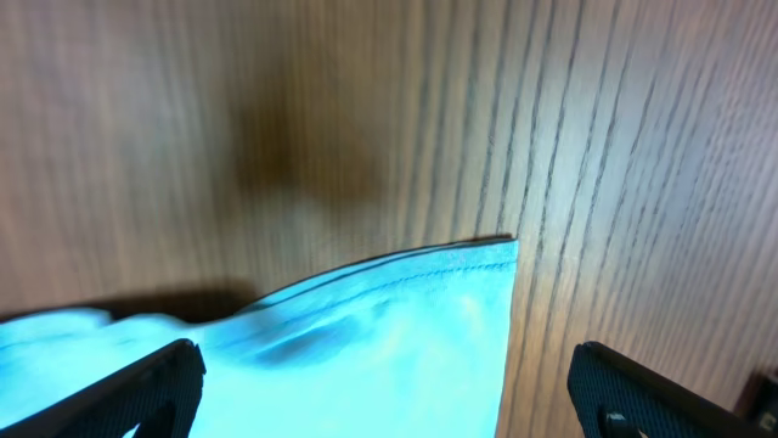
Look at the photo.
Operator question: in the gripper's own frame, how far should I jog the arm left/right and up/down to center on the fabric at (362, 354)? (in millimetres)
Move 10 mm to the left and 56 mm down.
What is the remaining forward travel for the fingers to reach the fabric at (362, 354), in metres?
About 0.061 m, forward only.
